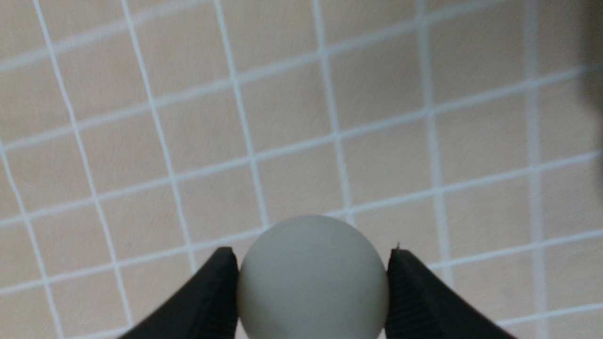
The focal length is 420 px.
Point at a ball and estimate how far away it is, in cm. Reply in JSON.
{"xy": [313, 290], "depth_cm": 9.3}
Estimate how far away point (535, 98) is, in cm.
22.9
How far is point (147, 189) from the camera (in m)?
0.257
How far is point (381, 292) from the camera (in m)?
0.101
